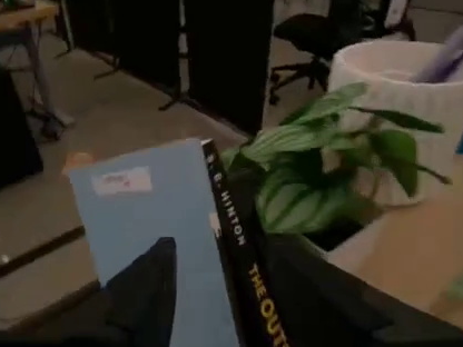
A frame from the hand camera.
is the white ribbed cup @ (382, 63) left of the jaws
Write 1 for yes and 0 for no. 0
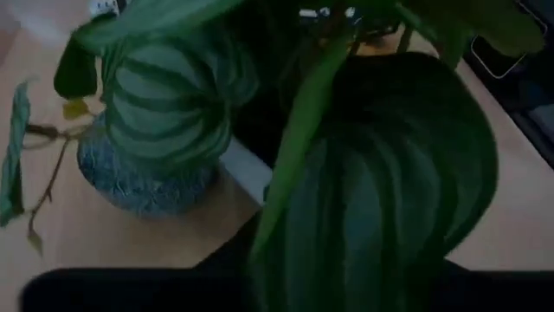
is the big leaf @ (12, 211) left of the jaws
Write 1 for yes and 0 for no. 1
